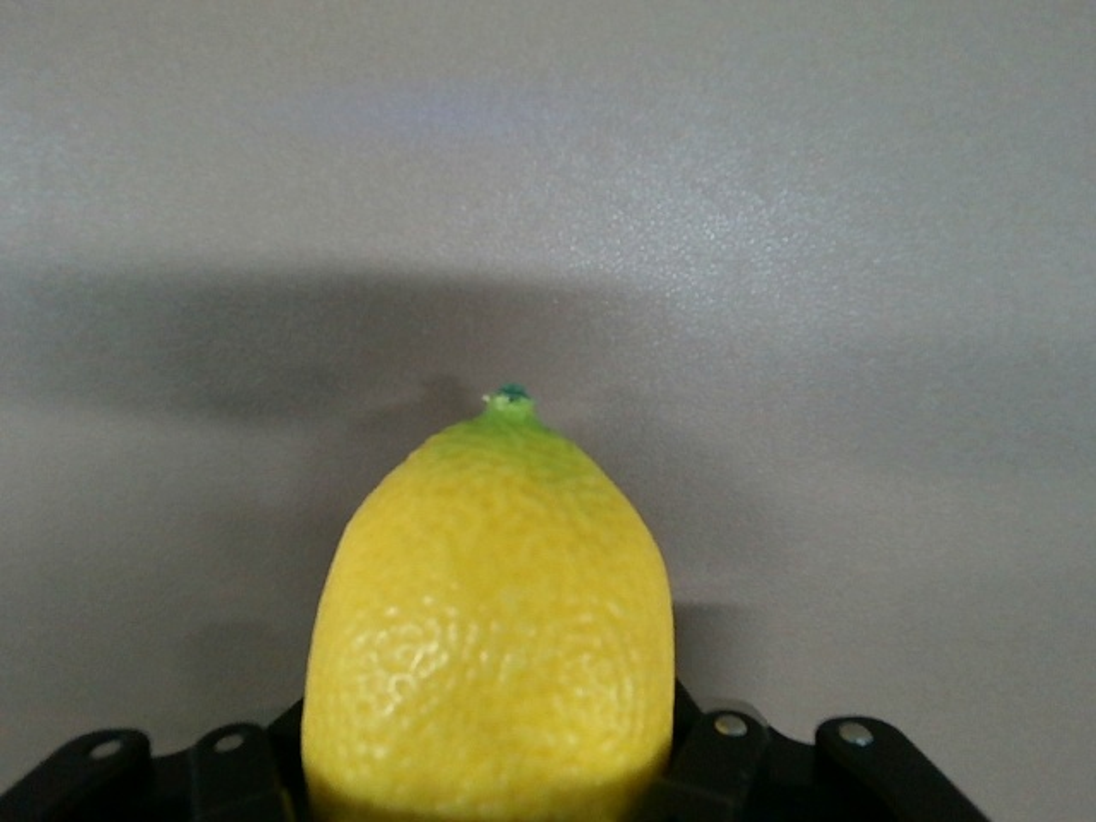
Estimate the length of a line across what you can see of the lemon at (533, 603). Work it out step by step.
True size ~ 5.6 cm
Edges: (321, 603), (670, 603)
Apparent size = 670 - 321 = 349 px
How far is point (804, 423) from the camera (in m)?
0.150
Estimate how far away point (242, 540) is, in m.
0.151
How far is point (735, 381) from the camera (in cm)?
14.8
